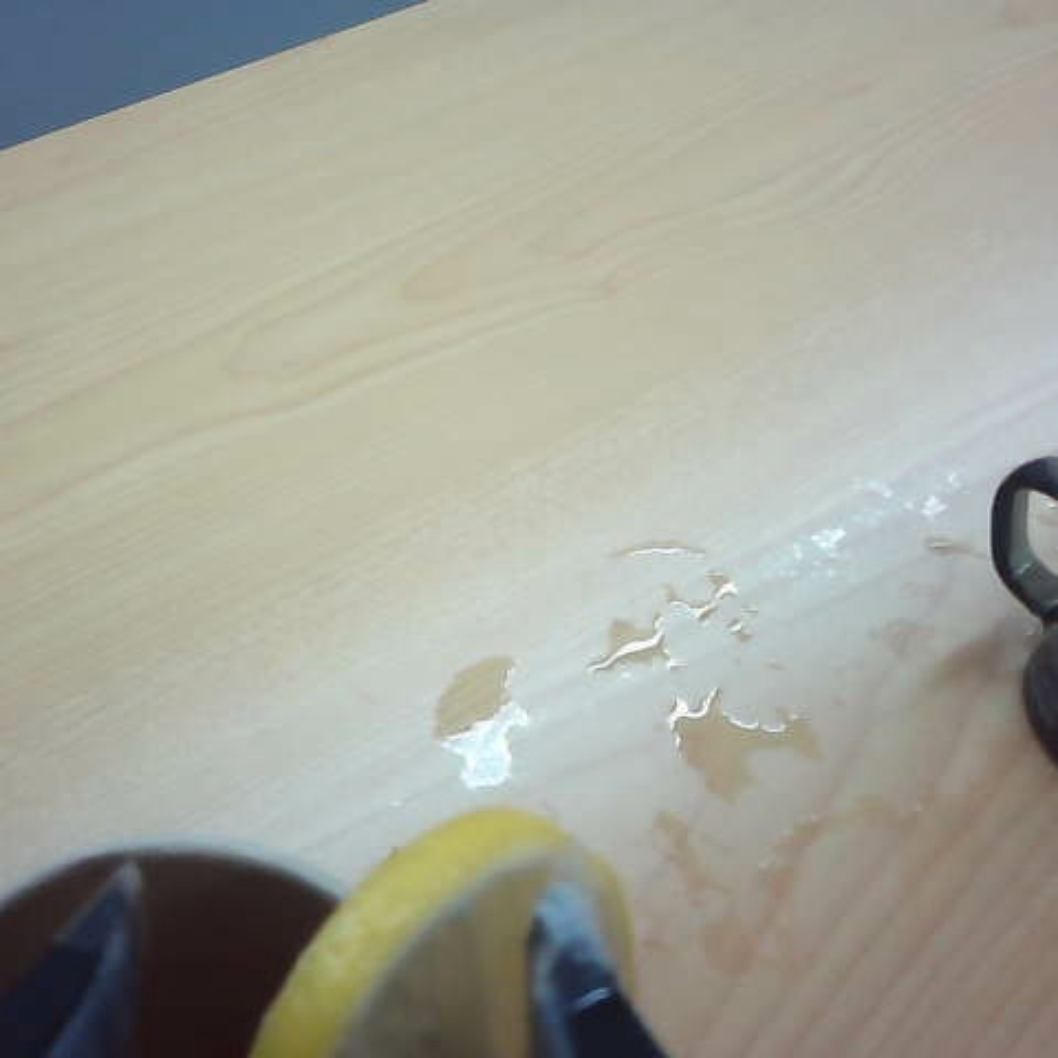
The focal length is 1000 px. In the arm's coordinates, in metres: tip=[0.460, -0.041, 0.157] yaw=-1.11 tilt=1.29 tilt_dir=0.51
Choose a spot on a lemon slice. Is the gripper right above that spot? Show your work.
Lemon slice: at (441, 940)
Where the gripper would land: (326, 932)
Offset right in the image ≈ 0.012 m
Offset up in the image ≈ -0.001 m
Image right, in the arm's axes = (cos(yaw), sin(yaw)) = (cos(-1.11), sin(-1.11)) = (0.445, -0.896)
Image up, in the arm's axes = (-sin(yaw), cos(yaw)) = (0.896, 0.445)
Move = offset right · image right + offset up · image up = 0.012 · (0.445, -0.896) + (-0.001) · (0.896, 0.445) = (0.004, -0.011) m
New position = tip + move = (0.460, -0.041) + (0.004, -0.011) = (0.464, -0.052) m
Length of the move = √(0.004² + (-0.011)²) = 0.012 m
Lined up (within 0.02 m)? 0.012 < 0.02, so yes
